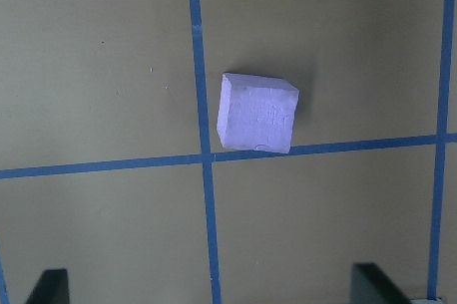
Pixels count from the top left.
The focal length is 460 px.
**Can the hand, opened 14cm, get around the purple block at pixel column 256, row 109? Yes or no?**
yes

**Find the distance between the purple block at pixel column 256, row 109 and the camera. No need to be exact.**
0.41m

